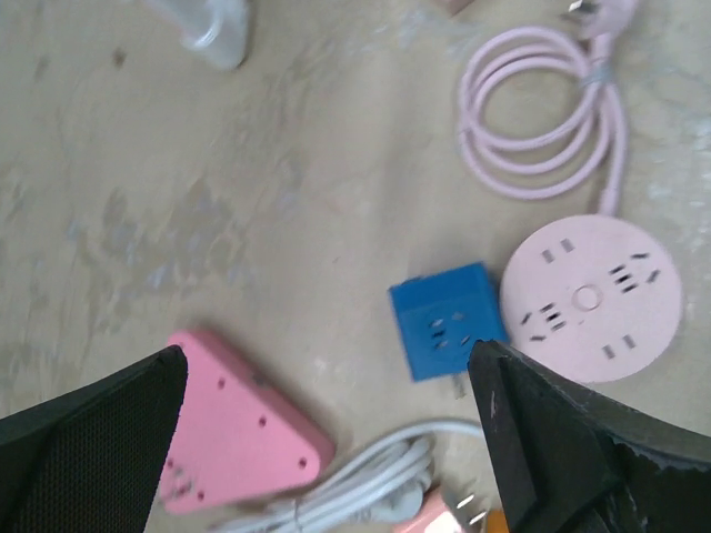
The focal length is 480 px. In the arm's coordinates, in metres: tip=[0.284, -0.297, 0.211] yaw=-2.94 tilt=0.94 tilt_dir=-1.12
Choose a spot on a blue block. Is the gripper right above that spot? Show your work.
Blue block: pixel (443, 304)
Spot straight below the gripper: (420, 326)
Offset right in the picture ~ 0.014 m
Offset up in the picture ~ 0.012 m
Picture right, in the arm's axes = (cos(yaw), sin(yaw)) = (cos(-2.94), sin(-2.94)) = (-0.980, -0.200)
Picture up, in the arm's axes = (-sin(yaw), cos(yaw)) = (0.200, -0.980)
Move = offset right * picture right + offset up * picture up = 0.014 * (-0.980, -0.200) + 0.012 * (0.200, -0.980) = (-0.011, -0.015) m
Goal = tip + move = (0.284, -0.297) + (-0.011, -0.015) = (0.273, -0.312) m
Length of the move = sqrt((-0.011)**2 + (-0.015)**2) = 0.019 m
Lined up (within 0.02 m)? 0.019 < 0.02, so yes
